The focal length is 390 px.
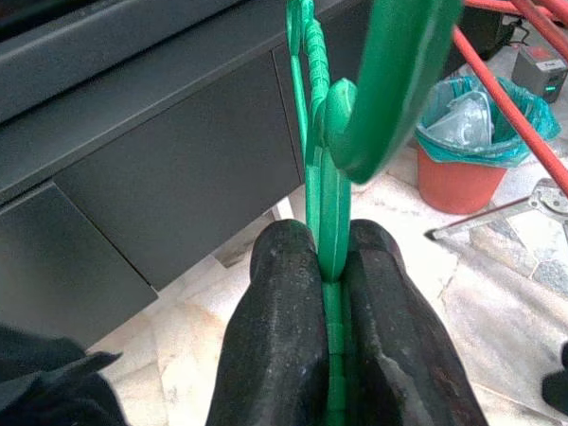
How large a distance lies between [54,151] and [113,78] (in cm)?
16.1

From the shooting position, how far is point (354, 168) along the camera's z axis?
2.39 inches

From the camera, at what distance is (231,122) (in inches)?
24.52

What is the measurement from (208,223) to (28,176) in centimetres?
30.2

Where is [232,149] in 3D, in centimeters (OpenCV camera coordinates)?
(-8.7, -10.9, 65.4)

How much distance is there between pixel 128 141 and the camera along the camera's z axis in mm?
537

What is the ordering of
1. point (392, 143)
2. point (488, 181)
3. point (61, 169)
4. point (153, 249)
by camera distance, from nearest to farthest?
point (392, 143)
point (61, 169)
point (153, 249)
point (488, 181)

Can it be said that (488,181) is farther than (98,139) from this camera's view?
Yes

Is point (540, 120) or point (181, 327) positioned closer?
point (540, 120)

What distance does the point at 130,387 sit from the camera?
2.775 ft

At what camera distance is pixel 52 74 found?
0.582 m

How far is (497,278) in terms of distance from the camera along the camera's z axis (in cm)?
84.7

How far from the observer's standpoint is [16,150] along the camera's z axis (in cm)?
50.5

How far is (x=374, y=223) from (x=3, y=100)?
2.158 feet

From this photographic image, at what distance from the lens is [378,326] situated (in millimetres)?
60

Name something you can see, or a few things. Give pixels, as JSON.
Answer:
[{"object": "green hanger", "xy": [328, 176]}]

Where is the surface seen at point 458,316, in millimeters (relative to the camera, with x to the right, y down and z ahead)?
(376, 223, 810)

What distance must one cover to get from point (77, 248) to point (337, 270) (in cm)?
58.7
